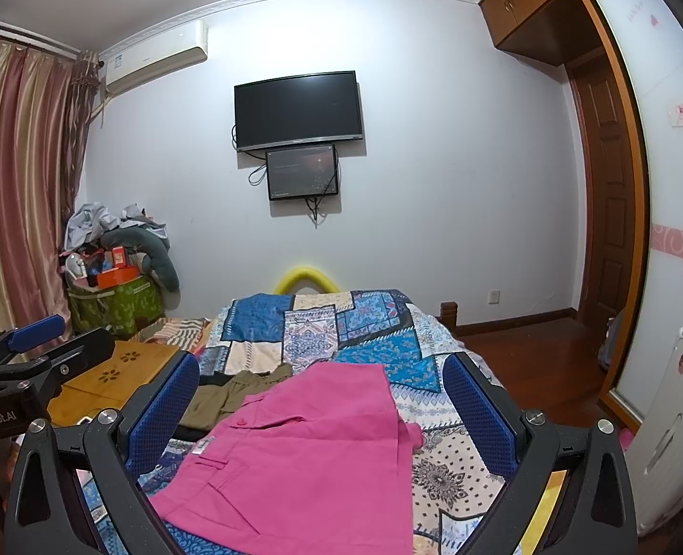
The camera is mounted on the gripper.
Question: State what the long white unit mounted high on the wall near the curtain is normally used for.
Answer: It is an air conditioner, normally used to cool or heat the air in a room.

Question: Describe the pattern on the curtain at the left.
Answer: The curtain has vertical stripes in pinkish-red and golden beige tones.

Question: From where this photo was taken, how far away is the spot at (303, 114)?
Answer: Roughly 1.46 metres

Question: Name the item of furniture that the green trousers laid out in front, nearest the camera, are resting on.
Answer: The garment nearest the camera is pink, not green, and it is resting on a bed.

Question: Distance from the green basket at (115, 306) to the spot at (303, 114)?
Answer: Roughly 1.55 metres

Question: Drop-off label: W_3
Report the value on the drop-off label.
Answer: W_3

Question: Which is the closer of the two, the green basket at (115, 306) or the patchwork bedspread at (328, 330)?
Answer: The patchwork bedspread

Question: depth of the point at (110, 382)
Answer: Roughly 0.64 metres

